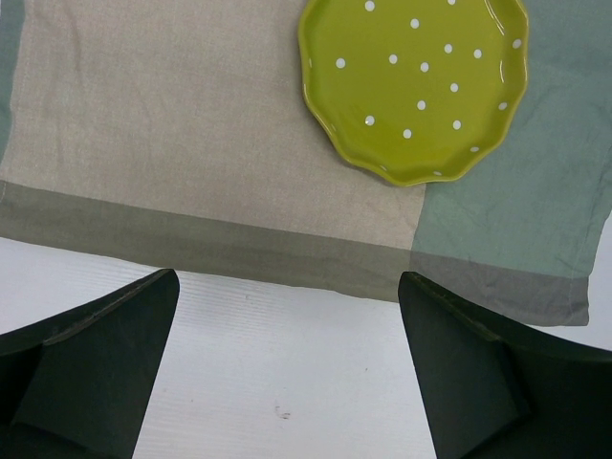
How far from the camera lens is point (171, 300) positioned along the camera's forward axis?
0.14 meters

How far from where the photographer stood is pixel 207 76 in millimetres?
271

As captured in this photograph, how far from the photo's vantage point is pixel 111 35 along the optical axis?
0.831 feet

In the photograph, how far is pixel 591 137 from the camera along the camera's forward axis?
352mm

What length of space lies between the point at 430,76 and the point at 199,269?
243mm

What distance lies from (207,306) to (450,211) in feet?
0.74

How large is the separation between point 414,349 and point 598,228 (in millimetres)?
360

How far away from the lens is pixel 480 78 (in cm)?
31.2

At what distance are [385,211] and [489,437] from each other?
250mm

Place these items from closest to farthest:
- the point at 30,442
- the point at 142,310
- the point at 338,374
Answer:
1. the point at 30,442
2. the point at 142,310
3. the point at 338,374

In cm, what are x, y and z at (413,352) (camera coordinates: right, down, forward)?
(4.0, 4.1, 13.2)

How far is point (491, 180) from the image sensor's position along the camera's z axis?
1.098 feet

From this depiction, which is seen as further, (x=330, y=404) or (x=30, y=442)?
(x=330, y=404)

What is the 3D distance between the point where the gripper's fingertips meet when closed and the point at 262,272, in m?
0.15

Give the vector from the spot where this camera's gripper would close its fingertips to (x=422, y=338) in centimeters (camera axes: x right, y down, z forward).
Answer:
(4.5, 1.7, -2.7)

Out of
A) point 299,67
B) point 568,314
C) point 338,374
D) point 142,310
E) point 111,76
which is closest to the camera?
point 142,310

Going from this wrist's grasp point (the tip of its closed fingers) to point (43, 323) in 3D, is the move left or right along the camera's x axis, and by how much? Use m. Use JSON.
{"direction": "left", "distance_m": 0.058}

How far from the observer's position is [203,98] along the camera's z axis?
273 mm

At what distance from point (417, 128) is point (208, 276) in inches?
8.28

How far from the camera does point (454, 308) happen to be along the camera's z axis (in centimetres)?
10.1

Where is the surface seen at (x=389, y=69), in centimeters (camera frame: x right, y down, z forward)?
(6.9, -13.2, 29.5)

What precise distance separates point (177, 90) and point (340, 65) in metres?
0.12

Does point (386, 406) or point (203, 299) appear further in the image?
point (386, 406)

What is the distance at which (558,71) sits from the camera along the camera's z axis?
0.33 metres

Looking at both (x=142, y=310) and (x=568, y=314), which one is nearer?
(x=142, y=310)

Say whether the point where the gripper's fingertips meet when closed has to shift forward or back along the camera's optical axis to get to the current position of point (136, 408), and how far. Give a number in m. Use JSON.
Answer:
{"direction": "back", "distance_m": 0.036}

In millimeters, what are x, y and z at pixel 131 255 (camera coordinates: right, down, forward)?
(-127, 15, 276)
